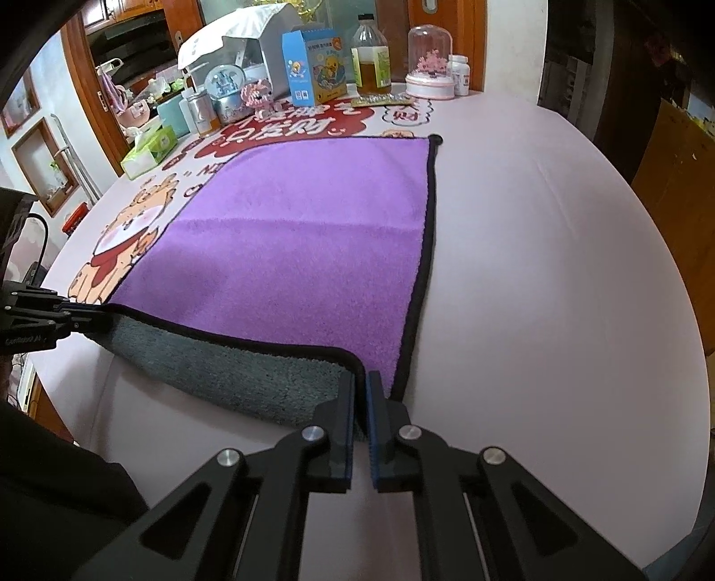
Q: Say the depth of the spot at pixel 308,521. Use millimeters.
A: About 110 millimeters.
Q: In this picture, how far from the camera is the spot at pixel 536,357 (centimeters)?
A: About 14.4 centimeters.
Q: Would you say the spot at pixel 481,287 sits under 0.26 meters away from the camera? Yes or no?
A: Yes.
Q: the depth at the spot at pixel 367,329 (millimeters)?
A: About 165 millimeters.
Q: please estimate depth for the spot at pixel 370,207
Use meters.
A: About 0.226 meters.
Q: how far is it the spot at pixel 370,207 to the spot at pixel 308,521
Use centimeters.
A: About 23.4 centimeters.
